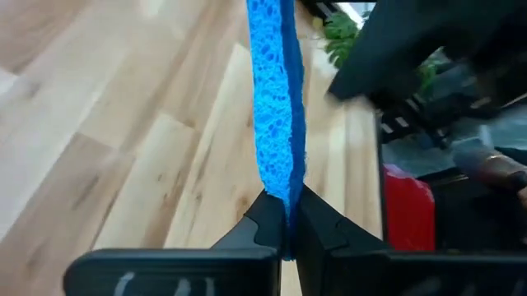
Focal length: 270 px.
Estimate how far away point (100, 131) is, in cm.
19.9
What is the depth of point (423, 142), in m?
1.86
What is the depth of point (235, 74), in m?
0.31
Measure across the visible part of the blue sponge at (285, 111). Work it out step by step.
Real size ~ 1.7 cm
Opposite edges: (254, 113), (303, 110)
Apparent size = sqrt((303 - 254)**2 + (113 - 110)**2) = 49 px
